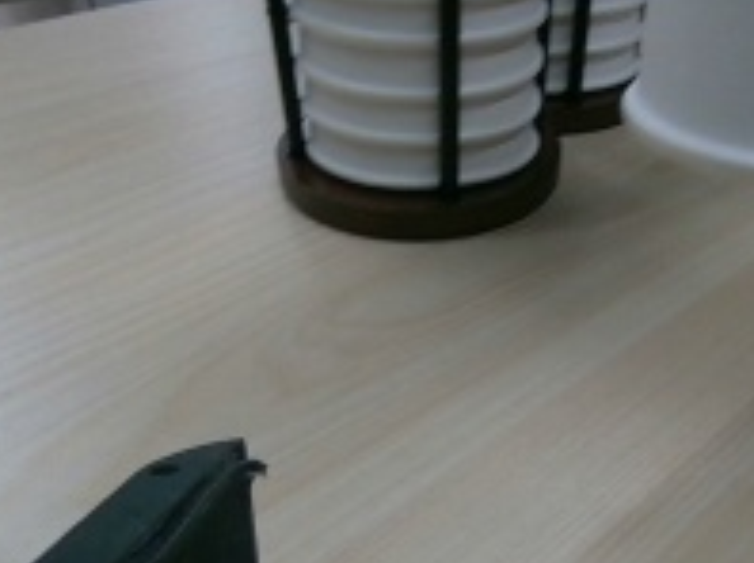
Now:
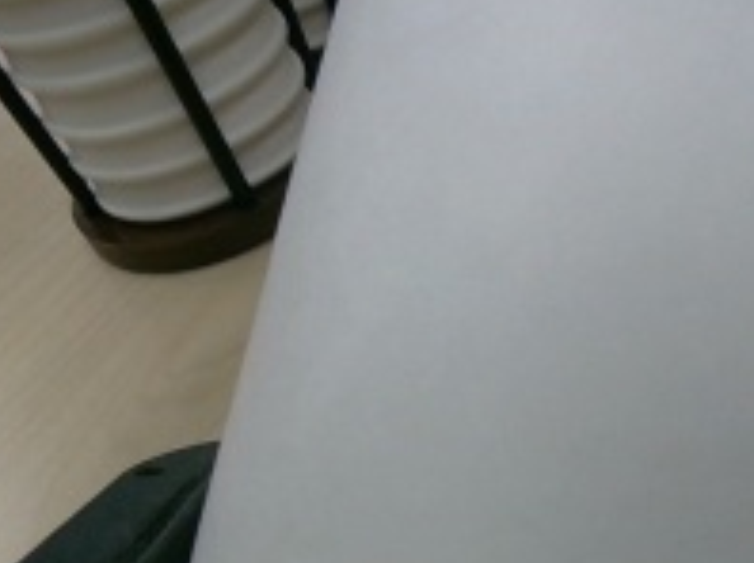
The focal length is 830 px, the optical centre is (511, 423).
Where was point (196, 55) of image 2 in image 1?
[469, 50]
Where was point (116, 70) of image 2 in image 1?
[394, 35]
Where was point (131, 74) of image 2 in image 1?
[406, 44]
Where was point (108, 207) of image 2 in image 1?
[315, 155]
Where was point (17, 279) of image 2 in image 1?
[196, 191]
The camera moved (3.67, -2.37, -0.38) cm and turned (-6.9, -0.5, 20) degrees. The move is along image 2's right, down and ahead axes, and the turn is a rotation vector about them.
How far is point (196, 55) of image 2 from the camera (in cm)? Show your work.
Match in image 1: (469, 50)
Lens distortion: small
With the camera's turn undone = (469, 50) rotated by (6.9, 0.5, -20) degrees = (323, -36)
Parallax in x = 323 - 196 = 127 px
Pixels from centre = 323 - 511 = -188 px
Depth = (focal length * move right - pixels from centre * move ahead) / parallax = (830 * 3.67 - (-188) * (-0.38)) / 127 = (3046.1 - 71.44) / 127 = 2974.66 / 127 = 23.4 cm
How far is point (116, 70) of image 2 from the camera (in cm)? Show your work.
Match in image 1: (394, 35)
Lens distortion: small
With the camera's turn undone = (394, 35) rotated by (6.9, 0.5, -20) degrees = (243, -24)
Parallax in x = 243 - 116 = 127 px
Pixels from centre = 243 - 511 = -268 px
Depth = (focal length * move right - pixels from centre * move ahead) / parallax = (830 * 3.67 - (-268) * (-0.38)) / 127 = (3046.1 - 101.84) / 127 = 2944.26 / 127 = 23.2 cm
